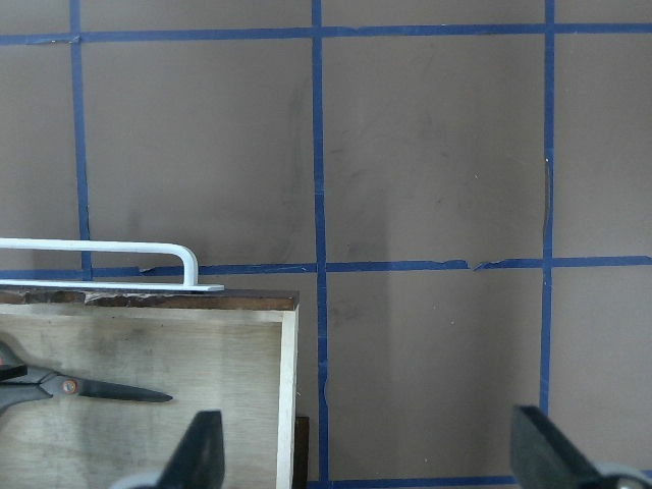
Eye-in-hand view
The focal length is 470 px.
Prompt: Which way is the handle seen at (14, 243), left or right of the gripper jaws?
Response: left

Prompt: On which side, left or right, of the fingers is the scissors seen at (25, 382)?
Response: left

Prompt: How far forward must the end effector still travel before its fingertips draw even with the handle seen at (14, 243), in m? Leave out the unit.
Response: 0.185

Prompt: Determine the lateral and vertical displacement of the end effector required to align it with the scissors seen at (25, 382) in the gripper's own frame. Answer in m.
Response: left: 0.245, down: 0.066

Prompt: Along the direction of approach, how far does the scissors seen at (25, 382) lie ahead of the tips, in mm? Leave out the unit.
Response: 196

